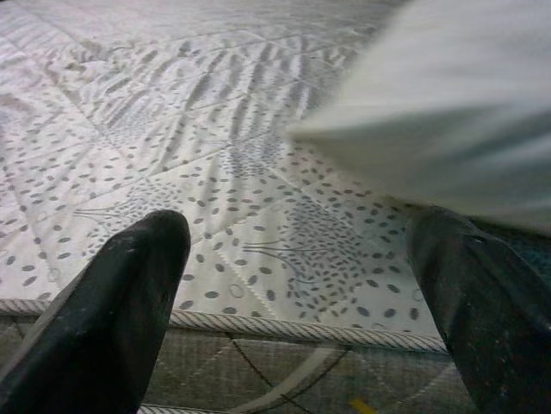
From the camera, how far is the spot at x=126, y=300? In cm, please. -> 6.4 centimeters
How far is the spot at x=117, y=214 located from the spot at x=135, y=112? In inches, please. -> 7.4 inches
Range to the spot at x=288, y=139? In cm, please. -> 38.7 centimeters
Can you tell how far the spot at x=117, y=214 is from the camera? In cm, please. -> 28.5 centimeters
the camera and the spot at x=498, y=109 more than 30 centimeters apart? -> no
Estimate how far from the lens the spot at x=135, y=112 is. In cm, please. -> 42.3 centimeters
